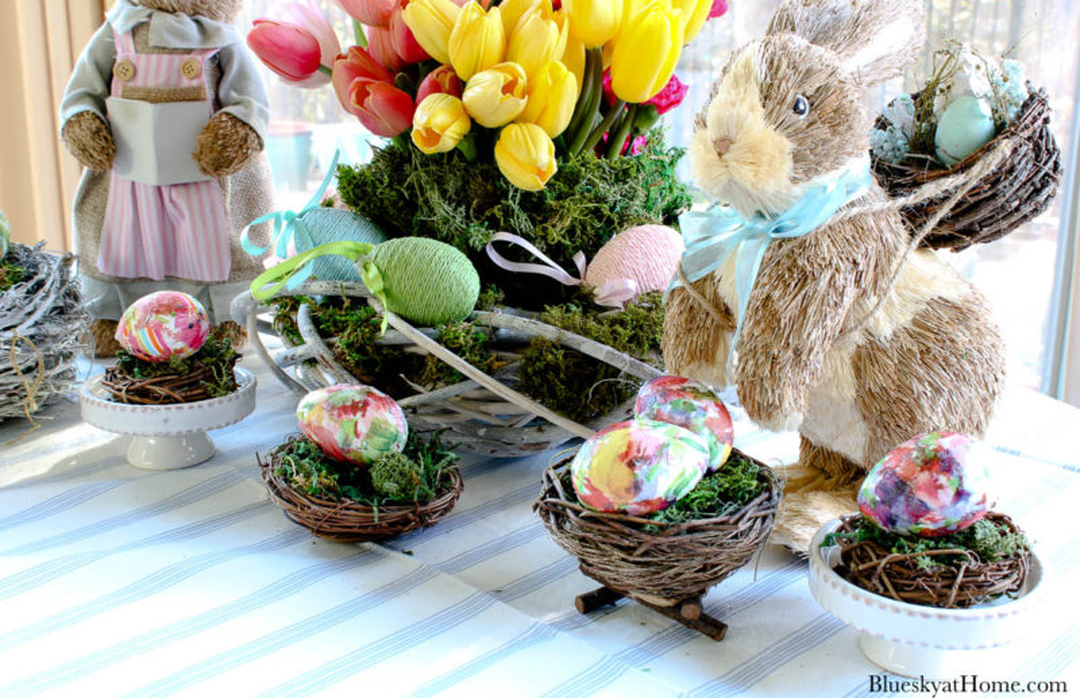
1. The green yarn-wrapped egg located at (x=427, y=280) width? In cm, please. A rough figure will do. Tell me briefly.
Probably around 5 cm.
2. The marbled painted egg located at (x=637, y=466) width? In cm, please. A rough figure will do. Tell me briefly.
Probably around 4 cm.
3. Tell me how long the blue ribbon bow located at (x=760, y=231) is, end to end. In cm, please. A rough figure will do. Answer in a sentence.
It's about 11 cm long.
4. which is nearer, the white ceramic pedestal stand located at (x=926, y=625) or the twig basket located at (x=459, y=403)
Tell me briefly.
Looks like the white ceramic pedestal stand.
5. Next: overall length of the marbled painted egg located at (x=637, y=466). In cm, please. A rough figure will do. Tell me briefly.
6 cm end to end.
